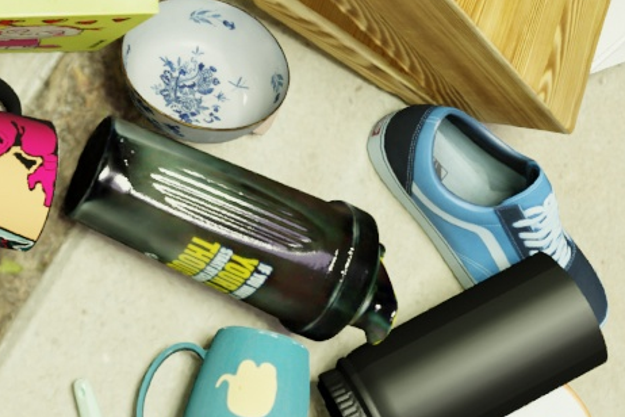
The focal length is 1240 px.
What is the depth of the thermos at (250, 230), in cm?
81.6
